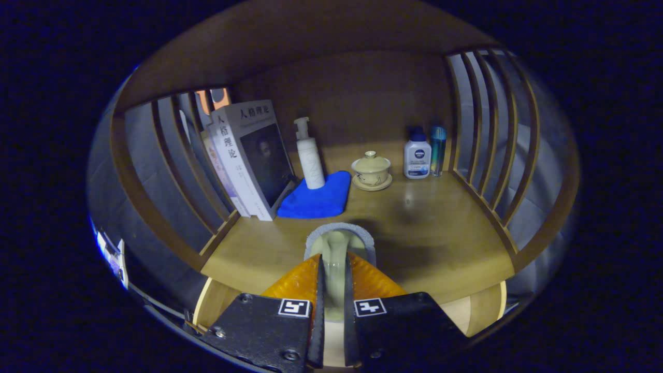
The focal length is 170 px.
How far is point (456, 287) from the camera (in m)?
0.126
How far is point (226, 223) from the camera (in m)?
0.302
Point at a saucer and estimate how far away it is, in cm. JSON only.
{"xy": [385, 184], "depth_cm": 34.4}
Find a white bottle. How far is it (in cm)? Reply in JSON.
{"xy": [417, 148], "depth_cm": 32.1}
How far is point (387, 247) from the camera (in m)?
0.221
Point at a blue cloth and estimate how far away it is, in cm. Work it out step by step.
Pixel: (309, 203)
Opposite edges: (279, 206), (348, 191)
Size in pixels = sqrt((348 - 279)**2 + (206 - 191)**2) = 71 px
Actual size ~ 14.6 cm
Depth = focal length * actual size / size in pixels = 170 * 14.6 / 71 = 35.0 cm
